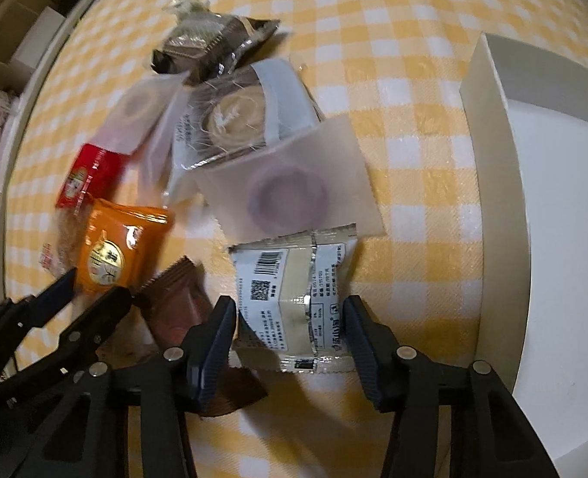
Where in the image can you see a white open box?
[560,191]

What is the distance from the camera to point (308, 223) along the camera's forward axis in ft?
0.42

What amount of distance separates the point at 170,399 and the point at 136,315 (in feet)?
0.39

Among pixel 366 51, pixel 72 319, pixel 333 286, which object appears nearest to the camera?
pixel 333 286

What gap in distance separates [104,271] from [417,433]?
0.18 meters

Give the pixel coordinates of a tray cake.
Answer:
(232,118)

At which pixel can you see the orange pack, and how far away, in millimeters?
(118, 247), 146 millimeters

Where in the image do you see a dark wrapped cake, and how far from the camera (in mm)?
(211, 49), 141 mm

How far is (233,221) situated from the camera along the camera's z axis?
133 mm

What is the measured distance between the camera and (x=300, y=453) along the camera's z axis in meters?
0.12

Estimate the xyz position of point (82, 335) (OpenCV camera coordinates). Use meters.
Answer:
(-0.101, 0.048, 0.091)

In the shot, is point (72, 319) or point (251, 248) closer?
point (251, 248)

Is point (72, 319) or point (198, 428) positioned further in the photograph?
point (72, 319)

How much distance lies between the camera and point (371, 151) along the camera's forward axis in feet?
0.42

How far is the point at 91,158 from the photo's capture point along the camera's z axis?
157 millimetres

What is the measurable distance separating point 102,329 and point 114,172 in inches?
4.72

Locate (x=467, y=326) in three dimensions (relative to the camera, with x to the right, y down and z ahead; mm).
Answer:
(90, 46, 111)

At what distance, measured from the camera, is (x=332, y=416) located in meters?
0.12

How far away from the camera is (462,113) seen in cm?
11.6

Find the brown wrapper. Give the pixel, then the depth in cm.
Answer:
(180, 300), 13.8 cm

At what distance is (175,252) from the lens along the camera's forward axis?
0.15 meters

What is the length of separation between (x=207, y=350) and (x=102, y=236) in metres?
0.13
